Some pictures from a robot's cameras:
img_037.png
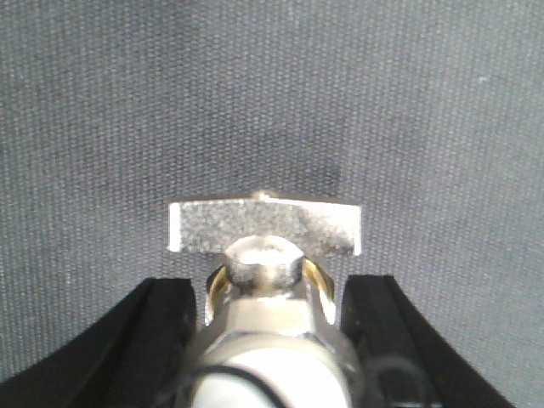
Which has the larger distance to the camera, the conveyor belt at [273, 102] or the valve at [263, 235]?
The conveyor belt
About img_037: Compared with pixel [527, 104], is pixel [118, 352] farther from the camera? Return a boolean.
False
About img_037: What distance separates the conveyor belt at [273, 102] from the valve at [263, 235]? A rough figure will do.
0.06 m
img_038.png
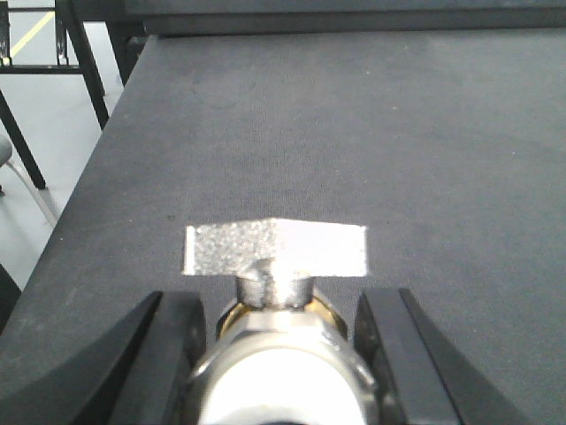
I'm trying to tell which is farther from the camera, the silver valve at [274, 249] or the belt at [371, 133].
The belt
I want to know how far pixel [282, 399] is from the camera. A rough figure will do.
0.08 m
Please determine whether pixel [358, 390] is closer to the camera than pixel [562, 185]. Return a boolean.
True
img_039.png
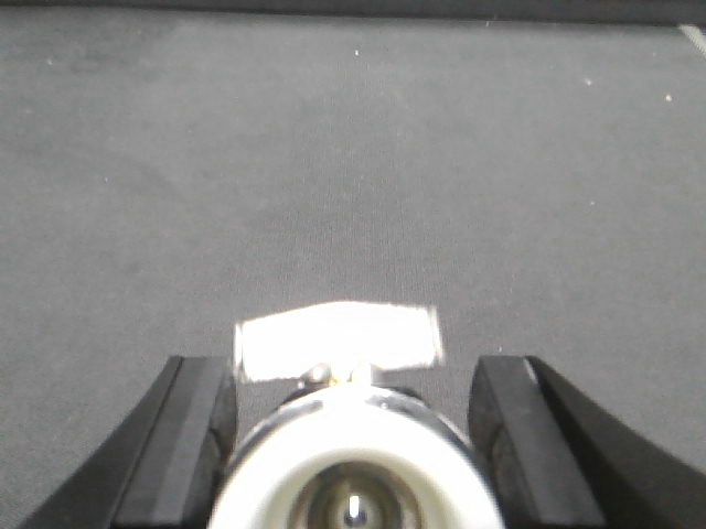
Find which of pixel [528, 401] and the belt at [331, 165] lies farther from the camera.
The belt at [331, 165]
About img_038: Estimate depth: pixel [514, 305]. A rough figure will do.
0.39 m
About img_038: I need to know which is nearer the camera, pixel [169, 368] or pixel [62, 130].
Pixel [169, 368]
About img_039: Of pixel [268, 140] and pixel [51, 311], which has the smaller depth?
Pixel [51, 311]
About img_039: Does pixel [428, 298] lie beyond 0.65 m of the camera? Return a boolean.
False
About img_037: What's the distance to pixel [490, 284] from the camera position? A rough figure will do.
0.16 m
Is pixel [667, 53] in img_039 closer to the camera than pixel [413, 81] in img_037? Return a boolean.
False
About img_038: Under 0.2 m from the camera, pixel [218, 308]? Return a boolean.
False
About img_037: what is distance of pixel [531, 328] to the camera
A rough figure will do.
0.16 m
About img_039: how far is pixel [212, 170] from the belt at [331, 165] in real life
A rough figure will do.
0.12 m
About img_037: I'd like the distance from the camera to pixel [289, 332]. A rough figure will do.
0.08 m
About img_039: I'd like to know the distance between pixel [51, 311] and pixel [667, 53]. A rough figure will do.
0.80 m
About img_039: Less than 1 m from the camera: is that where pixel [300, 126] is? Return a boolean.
True
